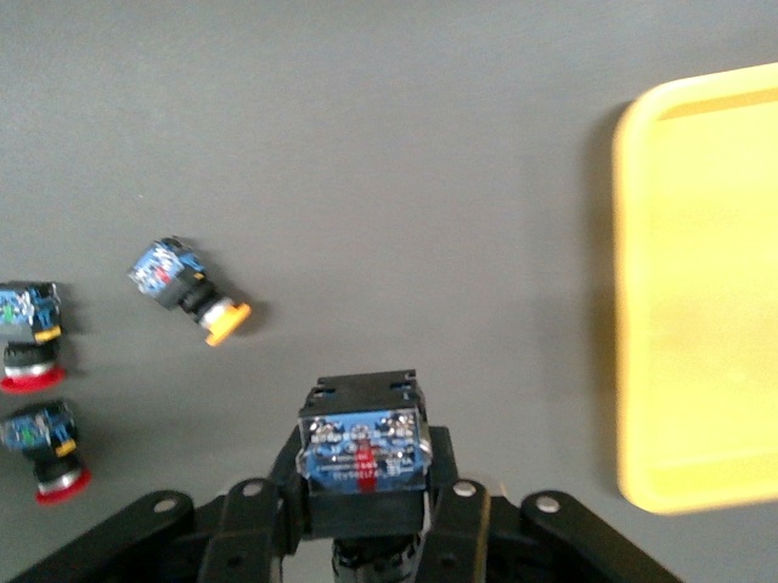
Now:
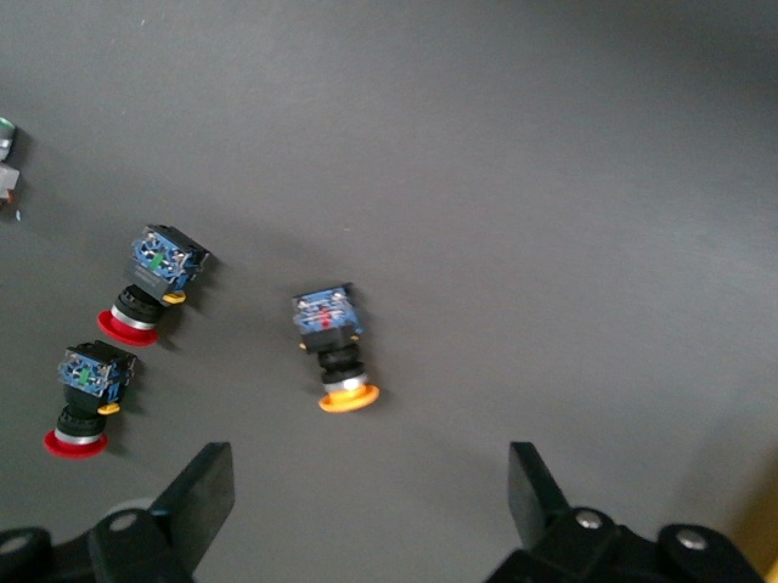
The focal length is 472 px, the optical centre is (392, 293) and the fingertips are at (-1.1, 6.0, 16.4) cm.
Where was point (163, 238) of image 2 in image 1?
[1, 292]
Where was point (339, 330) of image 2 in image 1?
[178, 277]
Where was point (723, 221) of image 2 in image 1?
out of view
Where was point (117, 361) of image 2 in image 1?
[47, 409]
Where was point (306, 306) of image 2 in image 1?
[143, 274]
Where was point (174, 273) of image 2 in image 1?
[28, 314]
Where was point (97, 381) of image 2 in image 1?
[40, 433]
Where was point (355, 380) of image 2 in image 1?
[219, 308]
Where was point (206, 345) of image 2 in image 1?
[107, 356]
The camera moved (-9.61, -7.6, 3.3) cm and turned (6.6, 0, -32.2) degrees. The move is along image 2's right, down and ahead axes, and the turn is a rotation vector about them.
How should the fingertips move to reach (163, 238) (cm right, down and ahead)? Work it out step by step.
Match in image 1: (1, 292)
Lens distortion: small
Corrected for the turn = (1, 292) rotated by (-6.6, 0, 32.2) degrees = (53, 139)
Parallax in x = 53 − 163 = -110 px
Pixels from centre = 53 − 392 = -339 px
Depth = (focal length × move right − pixels from centre × move ahead) / parallax = (472 × (-9.61) − (-339) × 3.3) / (-110) = (-4535.92 − (-1118.7)) / (-110) = -3417.22 / (-110) = 31.1 cm
Right of the camera = (x − centre x) × depth / focal length = (163 − 392) × 31.1 / 472 = -15.1 cm
Down from the camera = (y − centre y) × depth / focal length = (238 − 293) × 31.1 / 472 = -3.6 cm
From the fingertips = (right, down, depth) − fingertips = (-15.1, -3.6, 31.1) − (-1.1, 6.0, 16.4) = (-14.0, -9.6, 14.7) cm
Between the fingers? no
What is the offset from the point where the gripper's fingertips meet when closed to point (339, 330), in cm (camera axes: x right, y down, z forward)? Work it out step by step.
Match in image 1: (178, 277)
Lens distortion: small
Corrected for the turn = (178, 277) rotated by (-6.6, 0, 32.2) degrees = (207, 218)
Parallax in x = 207 − 339 = -132 px
Pixels from centre = 207 − 392 = -185 px
Depth = (focal length × move right − pixels from centre × move ahead) / parallax = (472 × (-9.61) − (-185) × 3.3) / (-132) = (-4535.92 − (-610.5)) / (-132) = -3925.42 / (-132) = 29.7 cm
Right of the camera = (x − centre x) × depth / focal length = (339 − 392) × 29.7 / 472 = -3.3 cm
Down from the camera = (y − centre y) × depth / focal length = (330 − 293) × 29.7 / 472 = 2.3 cm
From the fingertips = (right, down, depth) − fingertips = (-3.3, 2.3, 29.7) − (-1.1, 6.0, 16.4) = (-2.2, -3.7, 13.3) cm
Between the fingers? no
